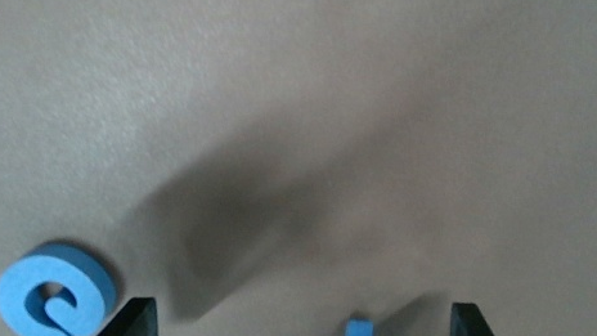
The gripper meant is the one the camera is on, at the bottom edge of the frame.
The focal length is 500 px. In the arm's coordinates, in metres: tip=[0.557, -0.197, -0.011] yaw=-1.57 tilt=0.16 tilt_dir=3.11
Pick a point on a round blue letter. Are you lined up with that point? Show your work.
Round blue letter: at (57, 294)
Going straight down, the gripper lands at: (304, 326)
Error right in the image ≈ -0.074 m
Error up in the image ≈ 0.019 m
Image right, in the arm's axes = (cos(yaw), sin(yaw)) = (cos(-1.57), sin(-1.57)) = (0.001, -1.000)
Image up, in the arm's axes = (-sin(yaw), cos(yaw)) = (1.000, 0.001)
Move = error right × image right + error up × image up = -0.074 × (0.001, -1.000) + 0.019 × (1.000, 0.001) = (0.019, 0.074) m
Target = tip + move = (0.557, -0.197) + (0.019, 0.074) = (0.576, -0.123) m
Distance to move = √(0.019² + 0.074²) = 0.076 m
Lined up (within 0.02 m)? 0.076 ≥ 0.02, so no
